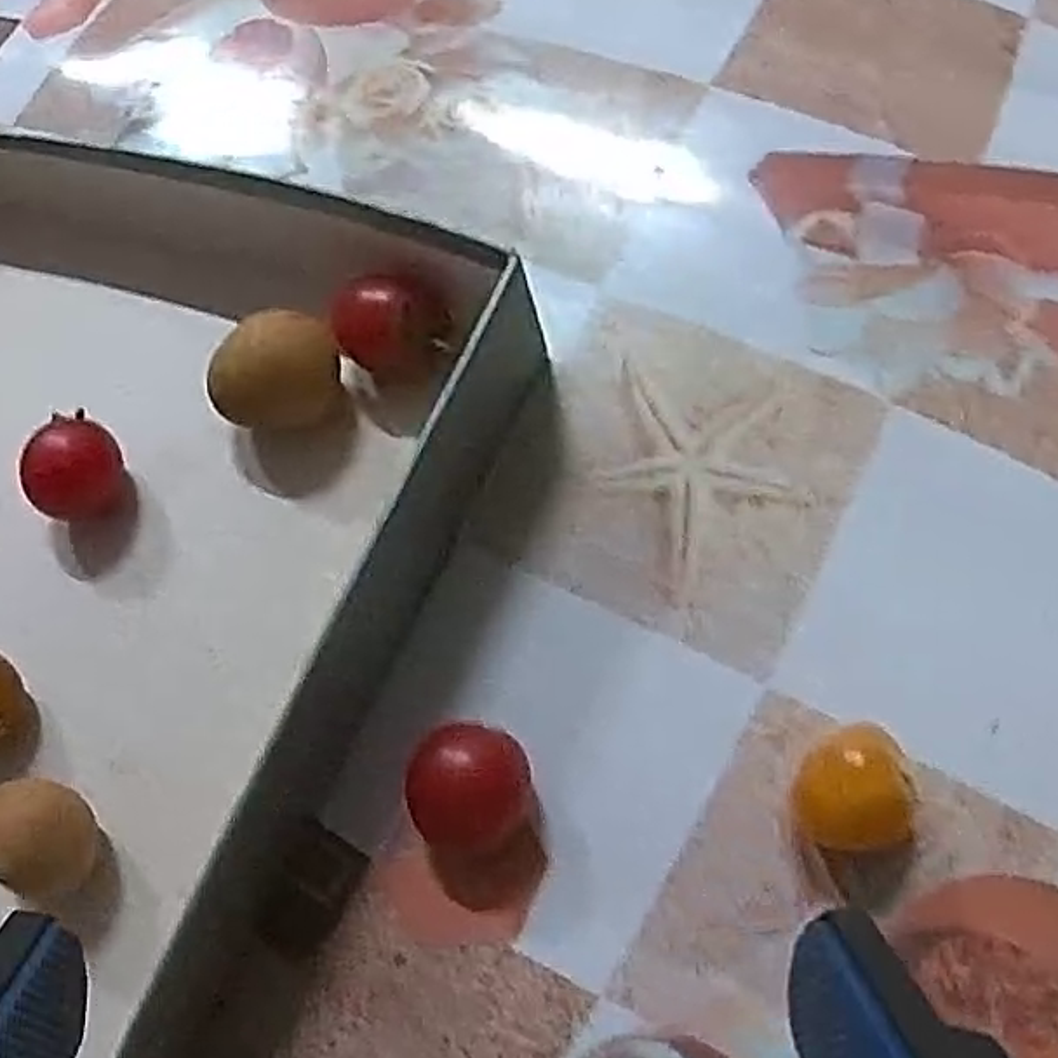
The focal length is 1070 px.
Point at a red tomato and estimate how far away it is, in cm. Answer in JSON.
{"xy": [470, 787], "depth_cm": 18.2}
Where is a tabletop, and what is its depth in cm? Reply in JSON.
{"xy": [897, 540], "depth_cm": 19.0}
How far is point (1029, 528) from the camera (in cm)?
18.3
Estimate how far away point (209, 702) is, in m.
0.215
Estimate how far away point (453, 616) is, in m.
0.210
